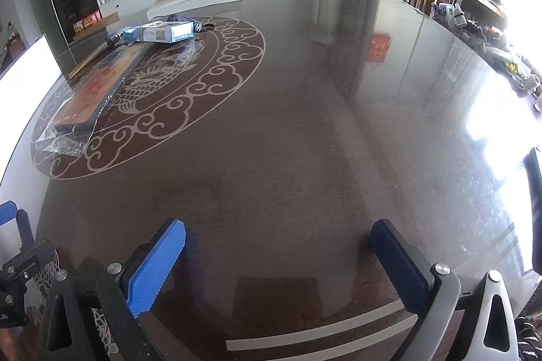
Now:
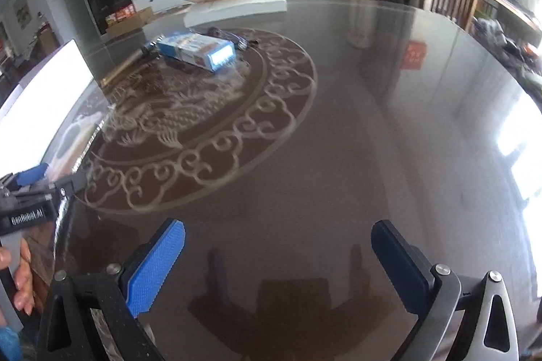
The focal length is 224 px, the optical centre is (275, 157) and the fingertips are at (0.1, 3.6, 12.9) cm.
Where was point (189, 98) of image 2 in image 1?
[148, 74]
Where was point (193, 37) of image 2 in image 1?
[155, 23]
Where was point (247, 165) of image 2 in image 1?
[196, 119]
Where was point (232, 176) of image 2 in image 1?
[182, 128]
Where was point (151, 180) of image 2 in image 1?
[109, 144]
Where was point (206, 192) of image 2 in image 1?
[157, 144]
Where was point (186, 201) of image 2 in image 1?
[139, 155]
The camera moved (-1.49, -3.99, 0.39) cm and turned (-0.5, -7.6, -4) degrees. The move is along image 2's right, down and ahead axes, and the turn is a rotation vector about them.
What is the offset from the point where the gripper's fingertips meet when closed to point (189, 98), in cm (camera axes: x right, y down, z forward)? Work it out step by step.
Match in image 1: (148, 74)
Lens distortion: too large to triangulate
Depth ~ 21.6 cm
Right of the camera ~ -9.1 cm
Down from the camera ~ -6.2 cm
Offset = (right, down, depth) - fingertips = (-9.1, -6.2, 21.6) - (0.1, 3.6, 12.9) = (-9.2, -9.8, 8.7) cm
If I closed now, would that point be between the fingertips? no
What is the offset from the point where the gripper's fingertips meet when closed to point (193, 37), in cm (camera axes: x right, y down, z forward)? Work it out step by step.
Match in image 1: (155, 23)
Lens distortion: too large to triangulate
Depth ~ 25.6 cm
Right of the camera ~ -11.2 cm
Down from the camera ~ -16.3 cm
Offset = (right, down, depth) - fingertips = (-11.2, -16.3, 25.6) - (0.1, 3.6, 12.9) = (-11.3, -19.9, 12.7) cm
If I closed now, would that point be between the fingertips? no
